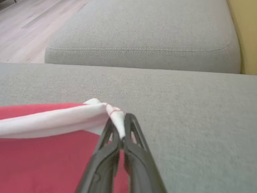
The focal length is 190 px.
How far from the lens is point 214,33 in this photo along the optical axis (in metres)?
0.48

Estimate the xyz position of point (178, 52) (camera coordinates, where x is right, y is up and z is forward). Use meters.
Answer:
(0.120, 0.105, 0.466)

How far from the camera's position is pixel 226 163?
0.19m

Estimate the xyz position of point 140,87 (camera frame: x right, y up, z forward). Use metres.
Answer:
(0.018, 0.014, 0.306)

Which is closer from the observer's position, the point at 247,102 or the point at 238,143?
the point at 238,143

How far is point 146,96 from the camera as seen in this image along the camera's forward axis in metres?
0.28

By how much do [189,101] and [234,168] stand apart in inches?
4.13

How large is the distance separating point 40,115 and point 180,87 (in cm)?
20.4

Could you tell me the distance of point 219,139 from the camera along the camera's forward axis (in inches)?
8.45

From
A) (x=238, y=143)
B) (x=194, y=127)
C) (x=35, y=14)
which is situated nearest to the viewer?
(x=238, y=143)

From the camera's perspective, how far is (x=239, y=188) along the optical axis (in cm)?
17.3

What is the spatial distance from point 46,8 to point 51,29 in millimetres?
719

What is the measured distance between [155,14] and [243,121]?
0.42 m

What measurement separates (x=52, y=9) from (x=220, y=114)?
7.415ft

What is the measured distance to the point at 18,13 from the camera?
2.09m

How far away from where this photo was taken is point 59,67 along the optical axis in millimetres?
399

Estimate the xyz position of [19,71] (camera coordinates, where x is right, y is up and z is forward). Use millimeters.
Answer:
(-239, 55, 406)

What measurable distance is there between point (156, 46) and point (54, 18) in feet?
5.39

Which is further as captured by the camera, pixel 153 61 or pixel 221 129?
pixel 153 61

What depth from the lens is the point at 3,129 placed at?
215mm

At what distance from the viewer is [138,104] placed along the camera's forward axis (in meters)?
0.27

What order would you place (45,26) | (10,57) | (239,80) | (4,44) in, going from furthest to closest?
(45,26)
(4,44)
(10,57)
(239,80)
